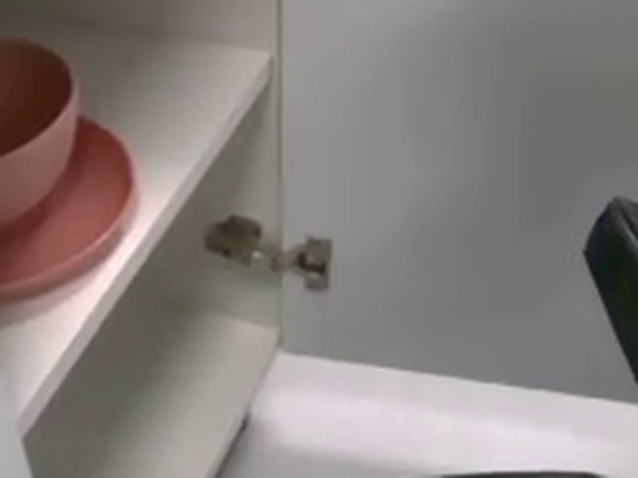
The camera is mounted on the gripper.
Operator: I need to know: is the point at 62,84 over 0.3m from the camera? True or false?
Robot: True.
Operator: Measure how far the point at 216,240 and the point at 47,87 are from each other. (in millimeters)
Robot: Roughly 261mm.
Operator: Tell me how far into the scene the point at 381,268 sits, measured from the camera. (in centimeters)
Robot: Roughly 79.0cm.
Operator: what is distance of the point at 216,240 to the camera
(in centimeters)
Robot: Roughly 79.8cm.
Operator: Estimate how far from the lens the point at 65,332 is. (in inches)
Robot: Roughly 19.5in.
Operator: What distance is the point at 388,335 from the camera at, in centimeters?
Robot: Roughly 83.7cm.
